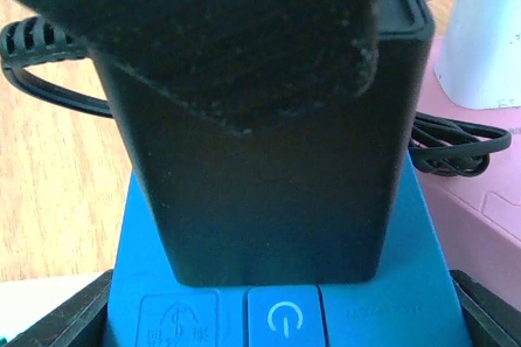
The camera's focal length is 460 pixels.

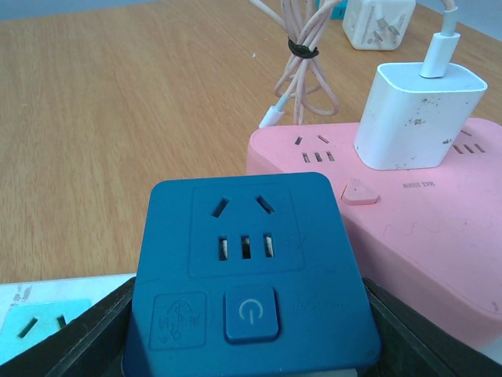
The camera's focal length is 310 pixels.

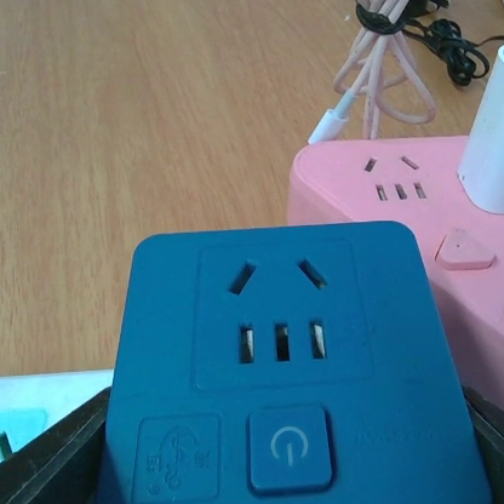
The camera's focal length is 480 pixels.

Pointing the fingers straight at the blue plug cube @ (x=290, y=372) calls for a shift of 0.0 centimeters right and 1.8 centimeters up.
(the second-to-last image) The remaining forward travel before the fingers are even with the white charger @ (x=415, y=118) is 5.6 centimeters.
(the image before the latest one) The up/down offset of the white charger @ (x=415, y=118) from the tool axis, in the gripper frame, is 4.2 centimeters up.
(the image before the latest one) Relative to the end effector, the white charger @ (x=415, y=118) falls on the right.
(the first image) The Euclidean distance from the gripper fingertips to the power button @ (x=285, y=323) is 2.4 centimeters.
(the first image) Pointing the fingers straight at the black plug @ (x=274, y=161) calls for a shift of 0.1 centimeters left and 4.4 centimeters up.
